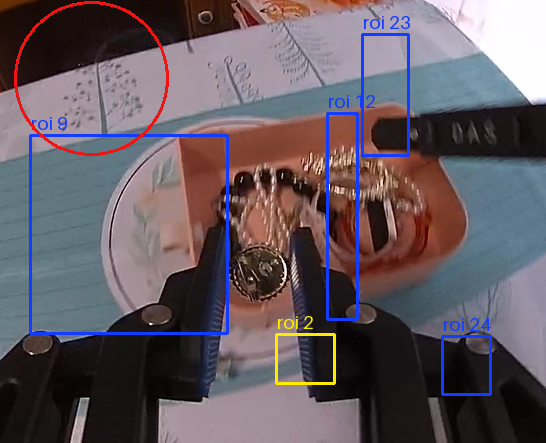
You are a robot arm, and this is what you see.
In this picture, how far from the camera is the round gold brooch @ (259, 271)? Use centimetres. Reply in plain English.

Around 13.1 cm.

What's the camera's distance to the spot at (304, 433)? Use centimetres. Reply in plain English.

The spot at (304, 433) sits about 22.4 cm away.

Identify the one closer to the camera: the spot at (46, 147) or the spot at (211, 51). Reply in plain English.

I'd say the spot at (46, 147).

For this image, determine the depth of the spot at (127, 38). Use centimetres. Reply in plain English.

It's 88.1 cm away.

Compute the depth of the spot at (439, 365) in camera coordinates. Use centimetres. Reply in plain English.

The camera is 7.3 cm from the spot at (439, 365).

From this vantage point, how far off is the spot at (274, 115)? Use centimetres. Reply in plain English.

The depth is 34.4 cm.

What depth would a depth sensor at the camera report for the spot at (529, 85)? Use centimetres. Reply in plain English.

42.8 cm.

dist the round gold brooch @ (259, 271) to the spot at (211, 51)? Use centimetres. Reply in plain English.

That's roughly 32.4 cm.

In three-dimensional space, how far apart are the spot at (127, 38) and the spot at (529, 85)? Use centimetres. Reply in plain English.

Close to 90.1 cm.

